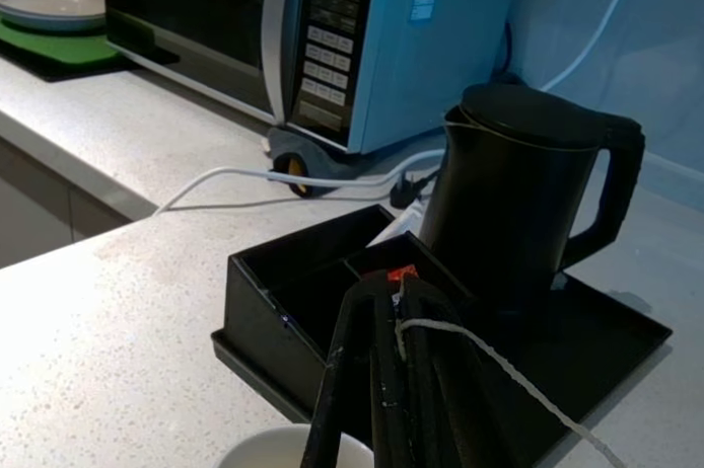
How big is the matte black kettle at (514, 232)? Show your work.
Real size: about 17.5 cm
Edges: (491, 305), (557, 97)
Size in pixels = sqrt((557 - 491)^2 + (305 - 97)^2) = 218 px
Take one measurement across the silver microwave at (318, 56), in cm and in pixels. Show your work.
Real size: about 52.1 cm
Edges: (127, 56), (495, 56)
Size in pixels = 495 - 127 = 368 px
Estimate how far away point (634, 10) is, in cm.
87.0
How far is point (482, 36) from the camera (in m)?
0.878
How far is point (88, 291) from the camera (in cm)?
56.9
